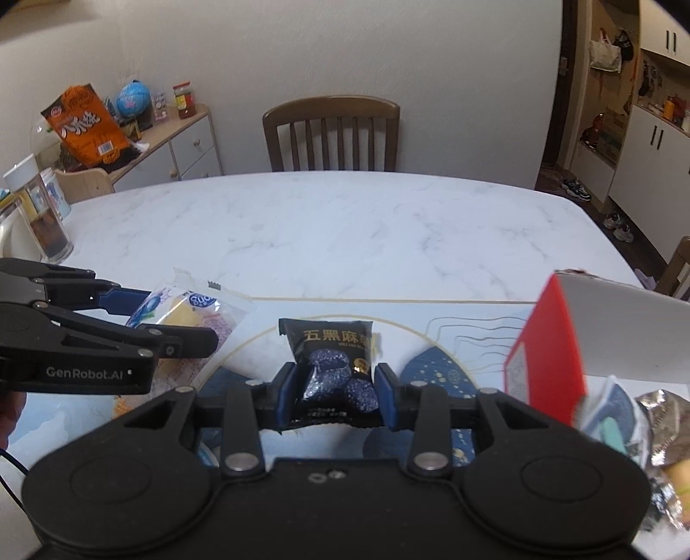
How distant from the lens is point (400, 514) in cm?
4.3

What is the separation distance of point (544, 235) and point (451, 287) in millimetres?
205

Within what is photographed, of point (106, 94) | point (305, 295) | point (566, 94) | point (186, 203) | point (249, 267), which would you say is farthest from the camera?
point (566, 94)

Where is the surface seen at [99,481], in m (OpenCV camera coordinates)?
(-0.044, 0.034, 0.039)

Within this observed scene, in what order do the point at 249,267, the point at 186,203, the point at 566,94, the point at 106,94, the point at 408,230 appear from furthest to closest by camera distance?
the point at 566,94
the point at 106,94
the point at 186,203
the point at 408,230
the point at 249,267

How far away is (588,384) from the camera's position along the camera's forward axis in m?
0.226

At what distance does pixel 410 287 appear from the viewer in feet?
1.081

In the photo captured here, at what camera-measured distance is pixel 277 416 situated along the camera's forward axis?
9.2 cm

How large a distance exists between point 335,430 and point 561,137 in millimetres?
3254

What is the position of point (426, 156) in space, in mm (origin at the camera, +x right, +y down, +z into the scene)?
(326, -514, 1082)

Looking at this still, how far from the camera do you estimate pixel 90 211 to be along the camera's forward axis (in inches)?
21.00

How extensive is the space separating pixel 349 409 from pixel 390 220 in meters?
0.331

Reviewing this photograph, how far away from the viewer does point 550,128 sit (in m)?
2.152

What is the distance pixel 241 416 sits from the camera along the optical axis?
0.245 ft

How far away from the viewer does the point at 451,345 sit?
0.275m

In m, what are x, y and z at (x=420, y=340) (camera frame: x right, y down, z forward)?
(0.074, 0.042, 0.282)

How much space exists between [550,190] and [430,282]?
2455 millimetres

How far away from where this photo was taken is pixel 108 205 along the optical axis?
21.21 inches

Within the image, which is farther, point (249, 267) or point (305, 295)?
point (249, 267)

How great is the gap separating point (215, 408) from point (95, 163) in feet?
2.673

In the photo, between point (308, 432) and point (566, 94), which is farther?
point (566, 94)

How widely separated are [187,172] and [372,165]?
2.123 feet

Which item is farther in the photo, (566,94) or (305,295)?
(566,94)
